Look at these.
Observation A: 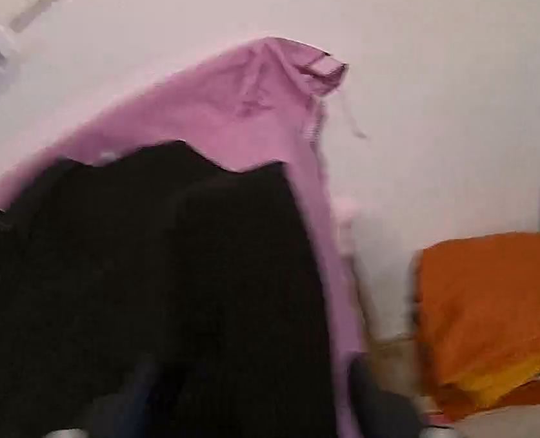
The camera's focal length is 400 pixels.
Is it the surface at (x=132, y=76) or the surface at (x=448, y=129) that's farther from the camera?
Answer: the surface at (x=448, y=129)
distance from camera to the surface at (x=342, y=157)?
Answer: roughly 19.7 inches
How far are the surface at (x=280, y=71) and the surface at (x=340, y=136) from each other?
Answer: roughly 5.0 inches
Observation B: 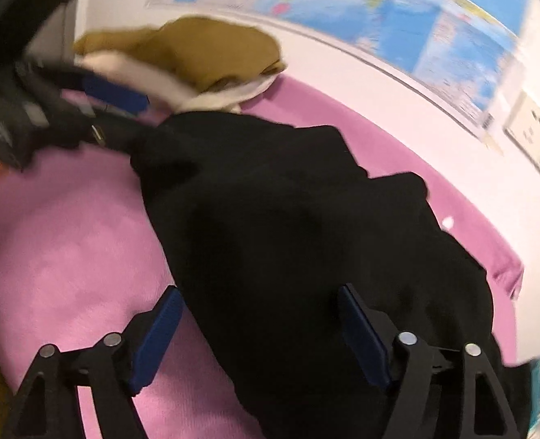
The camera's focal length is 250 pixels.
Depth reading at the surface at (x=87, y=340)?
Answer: roughly 4.4 inches
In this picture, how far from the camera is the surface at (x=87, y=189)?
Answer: roughly 7.1 inches
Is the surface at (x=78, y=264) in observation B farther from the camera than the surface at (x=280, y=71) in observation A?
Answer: nope
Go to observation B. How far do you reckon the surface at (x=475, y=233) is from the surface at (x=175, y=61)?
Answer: roughly 21.5 inches
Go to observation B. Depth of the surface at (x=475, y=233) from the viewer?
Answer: roughly 13.4 inches
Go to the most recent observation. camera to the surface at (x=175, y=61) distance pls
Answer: roughly 10.1 inches
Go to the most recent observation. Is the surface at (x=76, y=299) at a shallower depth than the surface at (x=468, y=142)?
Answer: yep
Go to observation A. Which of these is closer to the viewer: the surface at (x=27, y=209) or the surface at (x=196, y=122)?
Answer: the surface at (x=27, y=209)
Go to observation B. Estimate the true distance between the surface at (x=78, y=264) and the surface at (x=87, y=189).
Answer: roughly 2.9 inches
